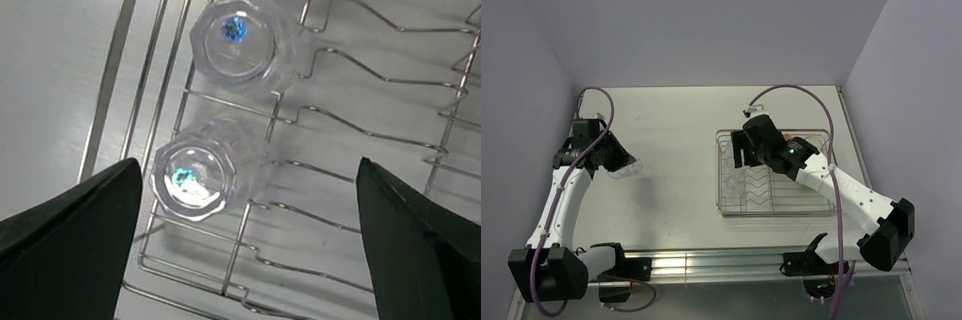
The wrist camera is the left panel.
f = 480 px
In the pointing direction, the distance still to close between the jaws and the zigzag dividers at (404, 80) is 0.148 meters.
